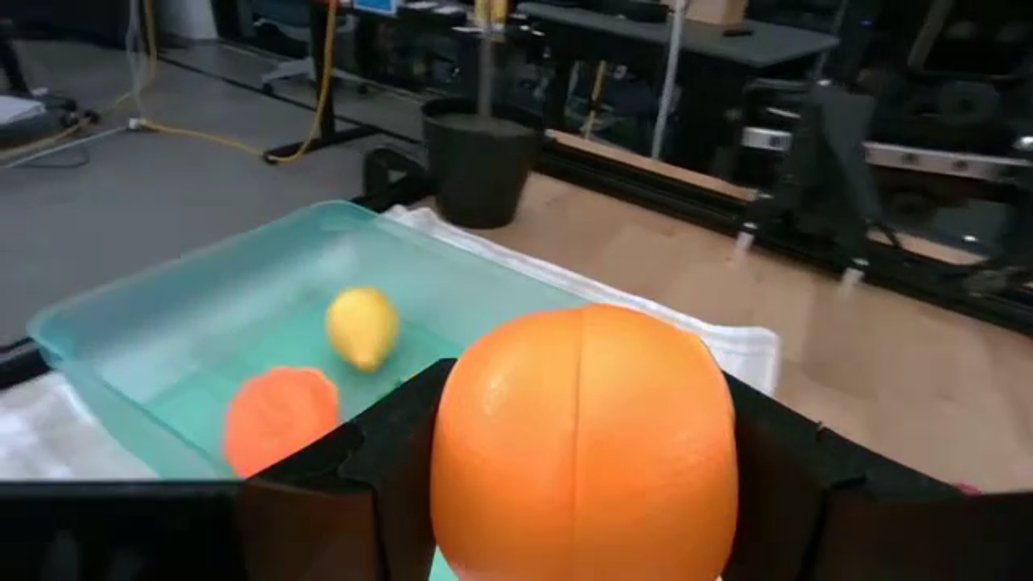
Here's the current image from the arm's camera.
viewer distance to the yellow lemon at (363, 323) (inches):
11.9
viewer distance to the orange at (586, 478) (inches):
2.8
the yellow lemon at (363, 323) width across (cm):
4.3
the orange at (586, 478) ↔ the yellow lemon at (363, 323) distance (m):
0.253
